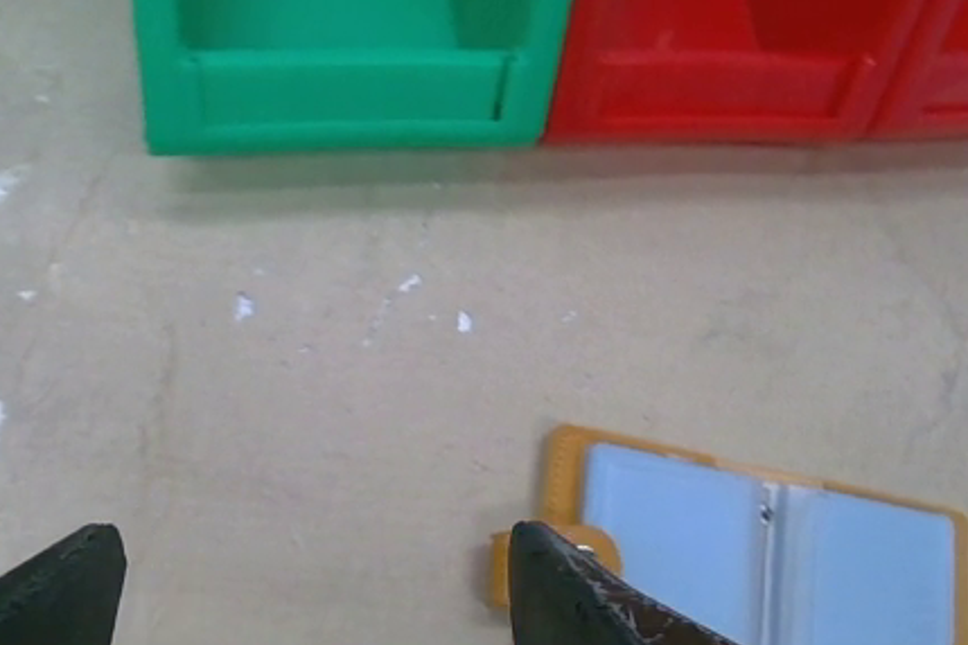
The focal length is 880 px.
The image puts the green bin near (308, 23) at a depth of 295 mm.
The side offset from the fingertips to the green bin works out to 8 mm to the left.
